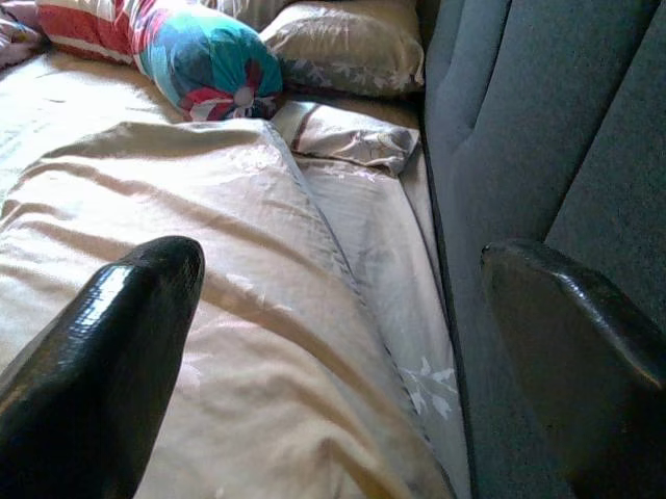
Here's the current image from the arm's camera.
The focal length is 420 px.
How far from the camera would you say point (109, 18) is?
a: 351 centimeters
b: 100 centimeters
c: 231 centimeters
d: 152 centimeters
b

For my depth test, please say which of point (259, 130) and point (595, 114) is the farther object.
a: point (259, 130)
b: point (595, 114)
a

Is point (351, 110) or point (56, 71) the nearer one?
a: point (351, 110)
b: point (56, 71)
a

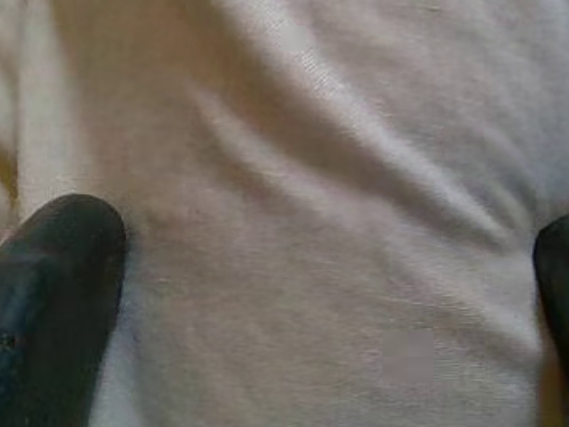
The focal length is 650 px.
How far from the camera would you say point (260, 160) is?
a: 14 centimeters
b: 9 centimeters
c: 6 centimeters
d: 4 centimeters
b

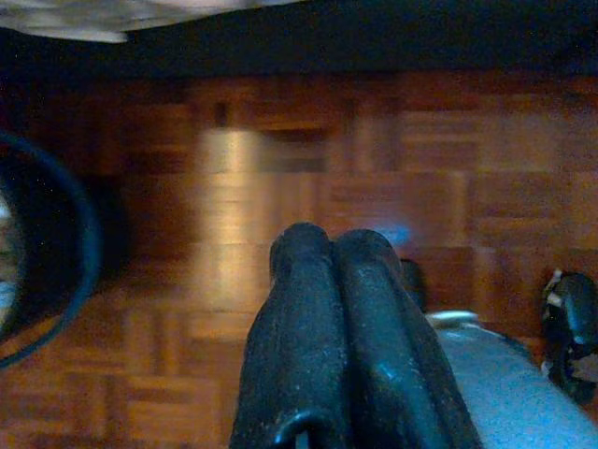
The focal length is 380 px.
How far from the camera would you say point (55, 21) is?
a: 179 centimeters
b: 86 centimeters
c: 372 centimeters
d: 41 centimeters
d

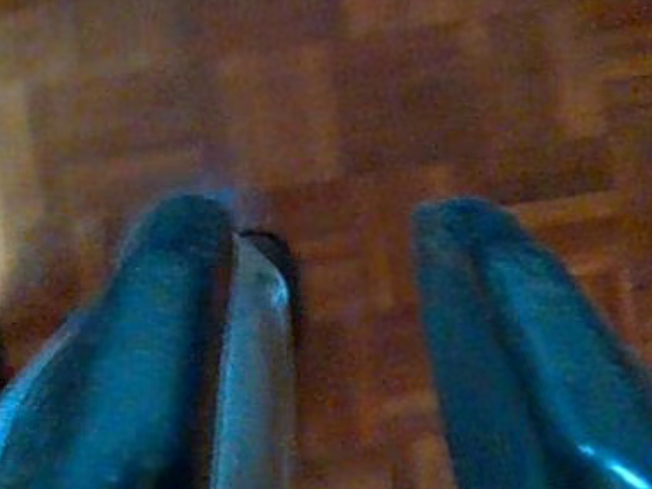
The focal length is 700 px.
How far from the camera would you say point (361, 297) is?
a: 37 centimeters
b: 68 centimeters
b

